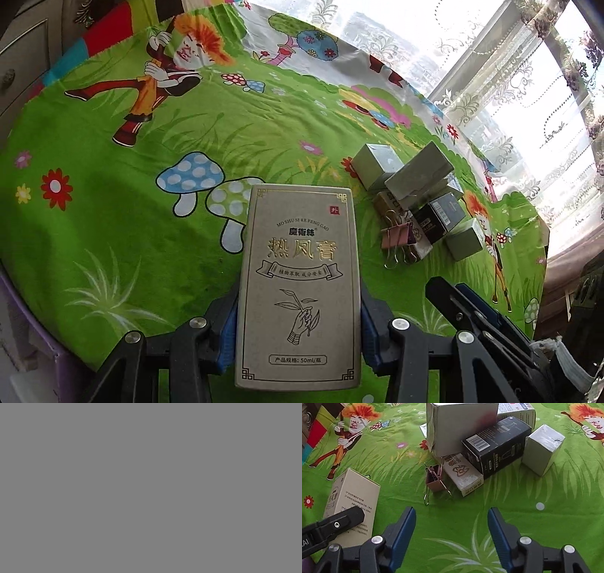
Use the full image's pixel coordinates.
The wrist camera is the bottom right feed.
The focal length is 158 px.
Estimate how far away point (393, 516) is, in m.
0.181
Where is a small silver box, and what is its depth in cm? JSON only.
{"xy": [543, 448], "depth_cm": 14.5}
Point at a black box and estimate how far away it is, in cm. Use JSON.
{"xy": [496, 444], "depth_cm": 16.5}
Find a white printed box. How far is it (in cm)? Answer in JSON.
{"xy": [520, 410], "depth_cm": 20.0}
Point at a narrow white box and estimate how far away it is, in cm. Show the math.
Location: (463, 472)
Edges: (451, 479), (471, 464)
Size in pixels = √((471 − 451)² + (479 − 464)²) = 25 px
Physical size ≈ 3.0 cm
Distance from the camera = focal length × physical size / size in pixels = 158 × 3.0 / 25 = 19.0 cm
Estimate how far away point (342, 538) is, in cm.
11.3
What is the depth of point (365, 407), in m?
0.413
